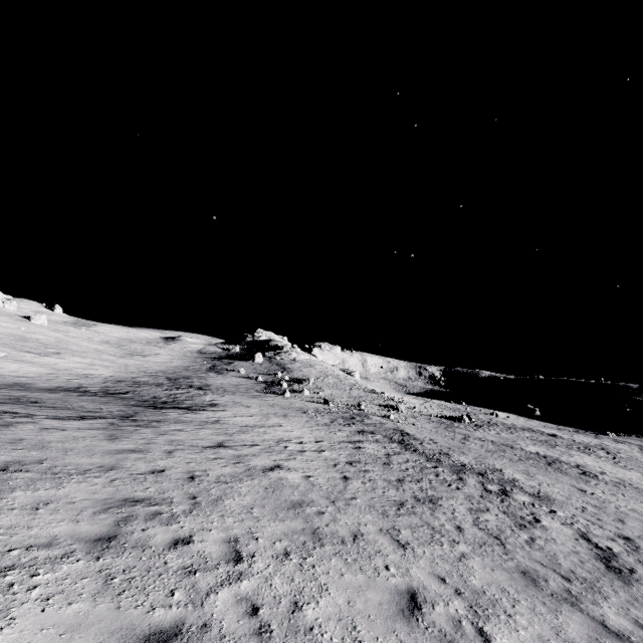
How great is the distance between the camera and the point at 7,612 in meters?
3.50

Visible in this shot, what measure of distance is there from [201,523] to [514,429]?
63.6 meters

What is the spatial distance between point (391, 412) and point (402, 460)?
113 ft

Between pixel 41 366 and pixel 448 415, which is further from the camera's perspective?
pixel 448 415

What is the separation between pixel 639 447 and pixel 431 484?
2642 inches

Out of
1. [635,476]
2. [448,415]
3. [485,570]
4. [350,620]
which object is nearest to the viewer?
[350,620]

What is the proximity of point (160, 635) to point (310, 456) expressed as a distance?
12.3 m

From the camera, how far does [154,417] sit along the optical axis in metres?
18.2

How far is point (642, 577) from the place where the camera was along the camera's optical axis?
8.99 metres

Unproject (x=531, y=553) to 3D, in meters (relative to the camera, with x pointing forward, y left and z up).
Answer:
(9.14, -5.98, -6.58)

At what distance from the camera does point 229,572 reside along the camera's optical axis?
5.20 meters

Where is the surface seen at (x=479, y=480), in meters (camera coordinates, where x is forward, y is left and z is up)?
(17.45, -8.59, -8.64)

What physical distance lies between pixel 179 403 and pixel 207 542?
25.4 metres

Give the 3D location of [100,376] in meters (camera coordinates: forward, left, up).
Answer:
(41.09, 28.19, -7.00)

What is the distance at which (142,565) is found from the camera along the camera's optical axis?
16.0 ft

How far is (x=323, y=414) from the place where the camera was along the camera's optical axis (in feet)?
119

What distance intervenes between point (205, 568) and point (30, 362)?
46.9m

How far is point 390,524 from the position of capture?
8875 mm

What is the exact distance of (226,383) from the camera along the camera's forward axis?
57.1 meters

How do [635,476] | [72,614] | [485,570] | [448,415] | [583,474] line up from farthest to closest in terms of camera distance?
[448,415] > [635,476] > [583,474] > [485,570] > [72,614]

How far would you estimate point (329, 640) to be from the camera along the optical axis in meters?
4.21

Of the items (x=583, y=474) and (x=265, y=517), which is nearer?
(x=265, y=517)
